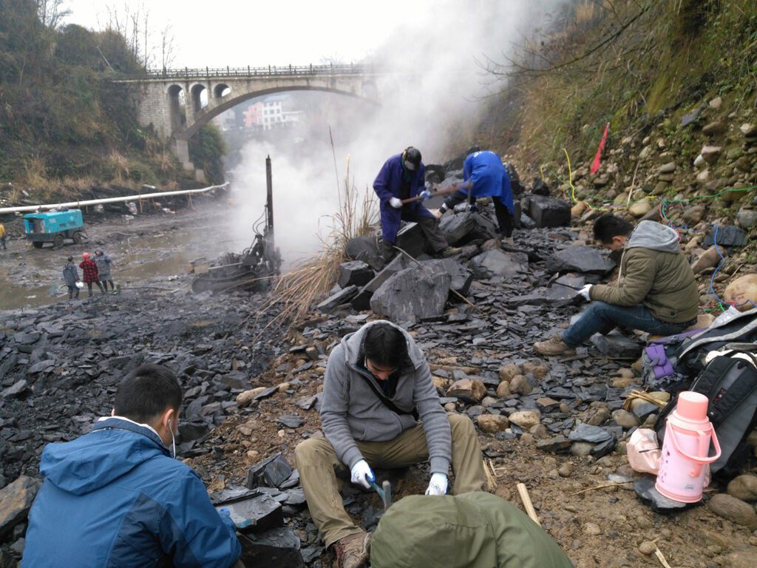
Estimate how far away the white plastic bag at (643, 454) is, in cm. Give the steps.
Edges: (643, 428), (643, 473)
True size ≈ 21.8 cm
Size in pixels = 473 − 428 = 45 px
Focal length ≈ 510 px
Depth = focal length × true size ÷ size in pixels = 510 × 21.8 ÷ 45 = 247.1 cm
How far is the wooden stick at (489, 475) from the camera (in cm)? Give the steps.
Edges: (486, 459), (493, 491)
True size ≈ 17.3 cm
Size in pixels = √((493 − 486)² + (491 − 459)²) = 33 px
Depth = focal length × true size ÷ size in pixels = 510 × 17.3 ÷ 33 = 267.4 cm
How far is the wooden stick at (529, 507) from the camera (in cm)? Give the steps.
Edges: (519, 482), (535, 522)
True size ≈ 20.9 cm
Size in pixels = √((535 − 519)² + (522 − 482)²) = 43 px
Depth = focal length × true size ÷ size in pixels = 510 × 20.9 ÷ 43 = 247.9 cm
